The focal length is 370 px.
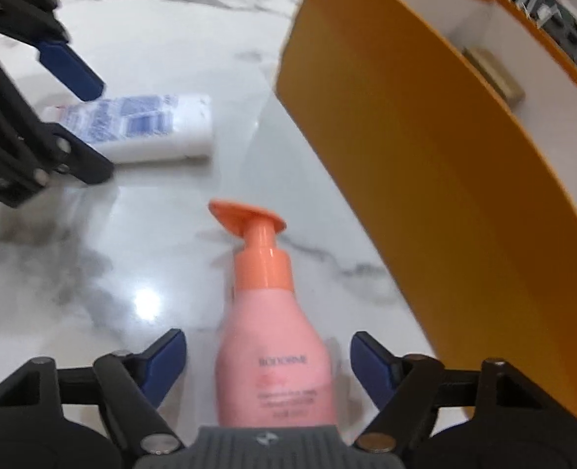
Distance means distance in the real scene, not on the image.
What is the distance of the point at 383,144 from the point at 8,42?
0.997ft

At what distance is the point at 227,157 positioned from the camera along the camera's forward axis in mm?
209

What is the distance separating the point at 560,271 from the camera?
10.9 centimetres

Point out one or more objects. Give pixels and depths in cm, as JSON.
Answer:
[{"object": "tube", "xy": [143, 128], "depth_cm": 17.5}, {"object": "pink pump bottle", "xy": [273, 352], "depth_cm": 11.1}, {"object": "small brown carton", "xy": [495, 74], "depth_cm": 25.4}]

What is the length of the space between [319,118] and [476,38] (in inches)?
8.33

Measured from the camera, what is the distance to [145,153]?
7.05 inches

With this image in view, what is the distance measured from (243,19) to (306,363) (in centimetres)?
29.1

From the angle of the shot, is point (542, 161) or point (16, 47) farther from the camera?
point (16, 47)

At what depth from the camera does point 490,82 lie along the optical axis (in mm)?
251

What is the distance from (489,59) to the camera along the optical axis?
263mm

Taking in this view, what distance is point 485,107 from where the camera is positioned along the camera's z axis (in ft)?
0.386

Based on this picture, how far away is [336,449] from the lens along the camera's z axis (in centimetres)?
5.3

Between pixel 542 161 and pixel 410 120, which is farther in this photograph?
pixel 410 120

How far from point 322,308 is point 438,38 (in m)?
0.137

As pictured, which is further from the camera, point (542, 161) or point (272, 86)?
point (272, 86)

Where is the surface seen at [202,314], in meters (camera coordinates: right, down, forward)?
(-0.039, 0.037, 0.165)

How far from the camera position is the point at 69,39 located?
153 mm

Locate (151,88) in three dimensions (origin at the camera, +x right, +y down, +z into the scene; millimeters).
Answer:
(-89, -97, 218)
